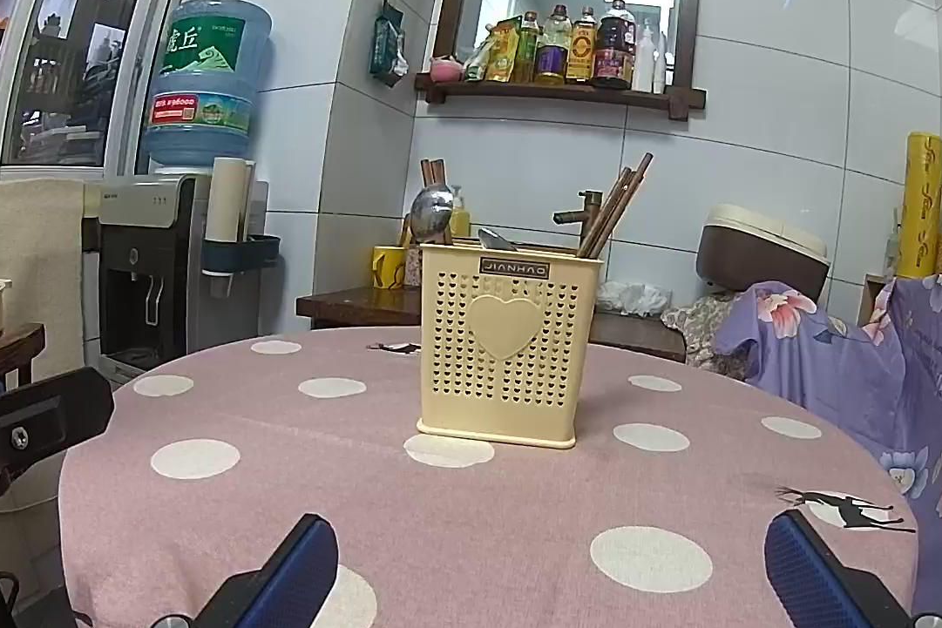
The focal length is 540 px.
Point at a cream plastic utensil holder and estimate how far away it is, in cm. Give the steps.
Position in the image: (507, 322)
Edges: (422, 335), (585, 352)
Span in the image = √((585 - 422)² + (352 - 335)²) = 164 px
Actual span ≈ 13.0 cm
Distance = focal length · actual span / span in the image = 540 · 13.0 / 164 = 42.8 cm
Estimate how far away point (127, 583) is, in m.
0.18
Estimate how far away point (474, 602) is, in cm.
23.7
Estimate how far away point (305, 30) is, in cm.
97.9
